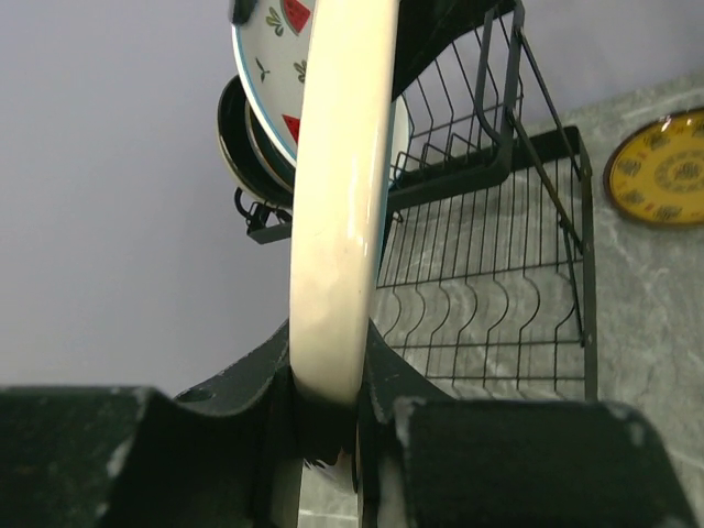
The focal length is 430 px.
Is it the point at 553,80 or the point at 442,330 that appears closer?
the point at 442,330

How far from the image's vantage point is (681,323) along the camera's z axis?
382mm

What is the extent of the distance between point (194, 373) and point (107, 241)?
6.83 inches

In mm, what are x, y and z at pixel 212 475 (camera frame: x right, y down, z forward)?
(-17, 25, 51)

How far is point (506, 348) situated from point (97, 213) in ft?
1.483

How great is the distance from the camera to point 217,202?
1.770 ft

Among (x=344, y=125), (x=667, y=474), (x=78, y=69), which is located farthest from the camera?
(x=78, y=69)

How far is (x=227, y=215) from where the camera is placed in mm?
549

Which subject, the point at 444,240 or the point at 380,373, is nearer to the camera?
the point at 380,373

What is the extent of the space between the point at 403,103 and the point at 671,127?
302 mm

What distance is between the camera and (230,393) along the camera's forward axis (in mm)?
77

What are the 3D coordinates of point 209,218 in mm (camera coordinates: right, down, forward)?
(-174, -60, 529)

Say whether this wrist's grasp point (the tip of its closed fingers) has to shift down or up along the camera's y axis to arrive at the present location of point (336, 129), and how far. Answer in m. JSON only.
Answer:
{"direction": "up", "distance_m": 0.040}

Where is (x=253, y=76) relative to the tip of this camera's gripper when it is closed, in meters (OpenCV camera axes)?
(-0.063, -0.152, 0.153)

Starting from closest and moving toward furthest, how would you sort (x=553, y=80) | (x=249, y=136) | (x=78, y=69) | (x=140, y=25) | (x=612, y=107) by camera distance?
(x=249, y=136) → (x=78, y=69) → (x=140, y=25) → (x=612, y=107) → (x=553, y=80)

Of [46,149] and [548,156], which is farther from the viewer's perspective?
[548,156]

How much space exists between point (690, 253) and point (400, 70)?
1.401ft

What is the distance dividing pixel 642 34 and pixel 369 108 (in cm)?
60.6

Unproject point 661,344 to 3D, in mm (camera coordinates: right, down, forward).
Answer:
(281, 70, 384)

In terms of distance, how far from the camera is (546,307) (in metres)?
0.465

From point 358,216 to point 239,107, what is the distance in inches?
14.76

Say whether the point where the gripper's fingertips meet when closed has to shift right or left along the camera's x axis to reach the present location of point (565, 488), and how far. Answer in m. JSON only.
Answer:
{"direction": "right", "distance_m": 0.021}

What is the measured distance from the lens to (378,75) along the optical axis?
0.071 metres

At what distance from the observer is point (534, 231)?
0.519 m

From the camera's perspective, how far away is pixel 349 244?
0.234 feet

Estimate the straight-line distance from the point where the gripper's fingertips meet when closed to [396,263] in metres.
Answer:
0.479

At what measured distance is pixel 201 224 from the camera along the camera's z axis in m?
0.521
